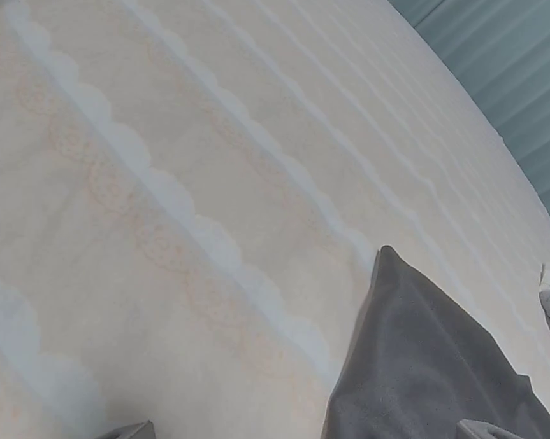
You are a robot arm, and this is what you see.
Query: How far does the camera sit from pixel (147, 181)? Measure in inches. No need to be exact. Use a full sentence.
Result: Relative to the camera, pixel (147, 181) sits at a depth of 5 inches.
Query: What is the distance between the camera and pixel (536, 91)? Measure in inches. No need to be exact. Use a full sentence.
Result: Measured from the camera, pixel (536, 91) is 45 inches away.
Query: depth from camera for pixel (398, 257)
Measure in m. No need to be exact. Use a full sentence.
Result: Pixel (398, 257) lies at roughly 0.19 meters from the camera.
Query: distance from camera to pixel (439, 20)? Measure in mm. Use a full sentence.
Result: The distance between the lens and pixel (439, 20) is 1251 millimeters.
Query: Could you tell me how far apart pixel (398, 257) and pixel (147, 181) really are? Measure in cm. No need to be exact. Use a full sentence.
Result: A straight line from pixel (398, 257) to pixel (147, 181) would be 14 centimeters long.
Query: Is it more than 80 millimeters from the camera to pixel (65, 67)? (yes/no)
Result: Yes.
